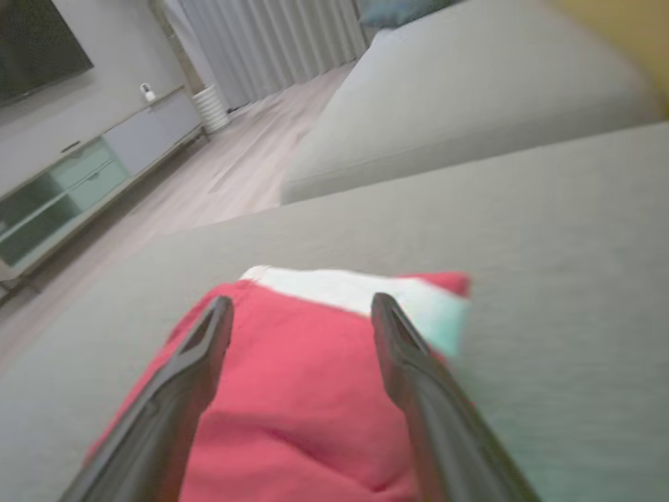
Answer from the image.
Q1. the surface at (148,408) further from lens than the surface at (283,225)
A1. No

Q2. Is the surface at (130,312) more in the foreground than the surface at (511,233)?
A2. No

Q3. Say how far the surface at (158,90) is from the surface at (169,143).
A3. Estimated: 30.3 in.

